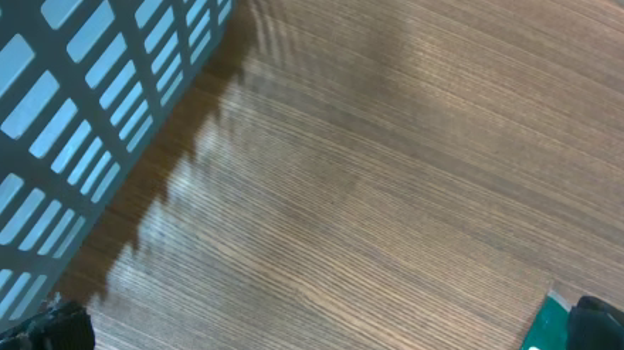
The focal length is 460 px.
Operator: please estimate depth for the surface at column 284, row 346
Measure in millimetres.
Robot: 305 millimetres
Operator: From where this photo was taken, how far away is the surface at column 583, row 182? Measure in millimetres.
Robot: 360 millimetres
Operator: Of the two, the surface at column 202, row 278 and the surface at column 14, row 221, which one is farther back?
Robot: the surface at column 202, row 278
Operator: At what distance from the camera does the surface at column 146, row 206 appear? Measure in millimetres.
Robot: 329 millimetres
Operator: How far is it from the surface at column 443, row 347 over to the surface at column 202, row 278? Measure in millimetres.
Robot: 170 millimetres
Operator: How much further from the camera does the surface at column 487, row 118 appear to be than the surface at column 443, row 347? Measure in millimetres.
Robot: 61 millimetres
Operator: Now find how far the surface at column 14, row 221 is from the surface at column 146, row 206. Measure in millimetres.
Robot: 129 millimetres
